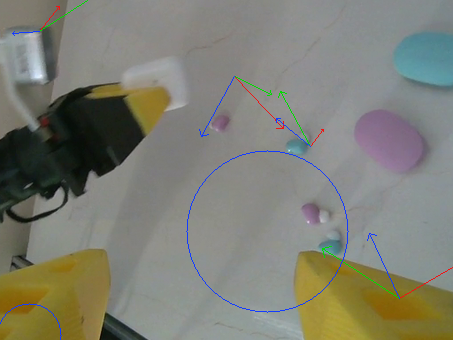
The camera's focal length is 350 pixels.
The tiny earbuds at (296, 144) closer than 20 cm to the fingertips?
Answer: no
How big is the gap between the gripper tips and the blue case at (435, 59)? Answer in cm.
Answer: 28 cm
